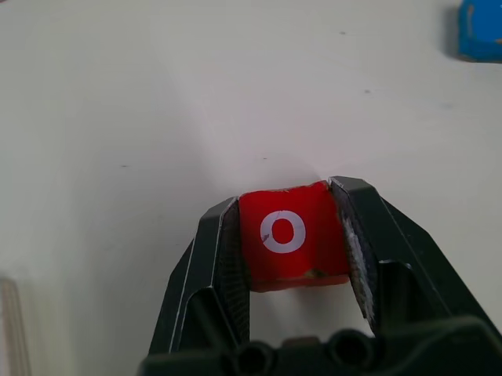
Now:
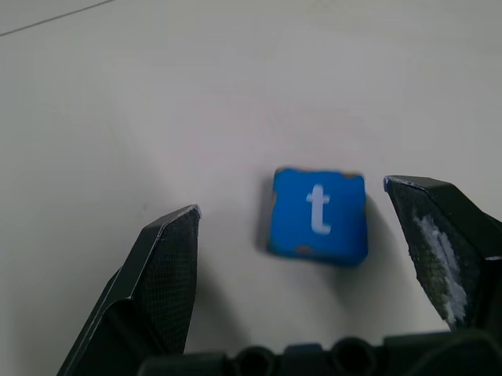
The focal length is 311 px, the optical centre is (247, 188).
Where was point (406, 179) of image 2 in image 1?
on the gripper
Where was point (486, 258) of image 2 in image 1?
on the gripper
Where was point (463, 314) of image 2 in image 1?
on the gripper
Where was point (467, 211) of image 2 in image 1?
on the gripper
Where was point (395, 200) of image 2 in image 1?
on the gripper
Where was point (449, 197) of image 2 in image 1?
on the gripper
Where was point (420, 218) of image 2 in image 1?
on the gripper
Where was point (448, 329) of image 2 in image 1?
on the gripper
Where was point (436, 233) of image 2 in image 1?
on the gripper
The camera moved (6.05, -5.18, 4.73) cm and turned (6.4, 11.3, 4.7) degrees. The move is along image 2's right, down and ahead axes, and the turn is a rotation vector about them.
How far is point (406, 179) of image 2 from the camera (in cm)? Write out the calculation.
In image 1: it moves with the camera, so can't triangulate
Depth by eye ≈ 8.7 cm
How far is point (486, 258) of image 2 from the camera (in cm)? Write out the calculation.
In image 1: it moves with the camera, so can't triangulate
Depth by eye ≈ 5.8 cm
